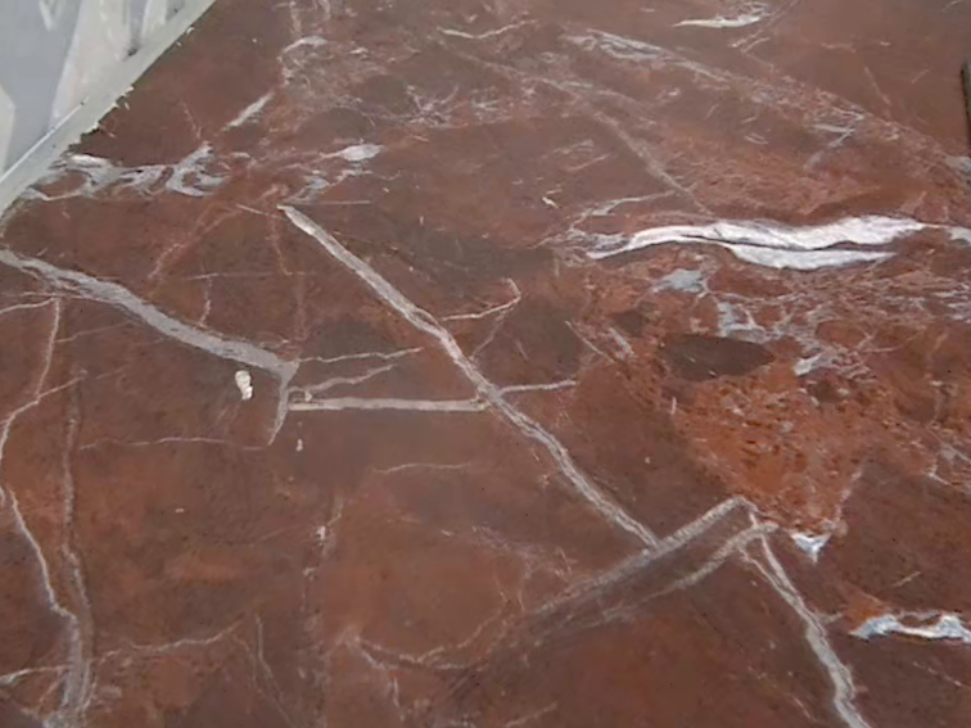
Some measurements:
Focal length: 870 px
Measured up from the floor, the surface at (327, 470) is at 0.0 cm.
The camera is 17.5 cm above the floor.
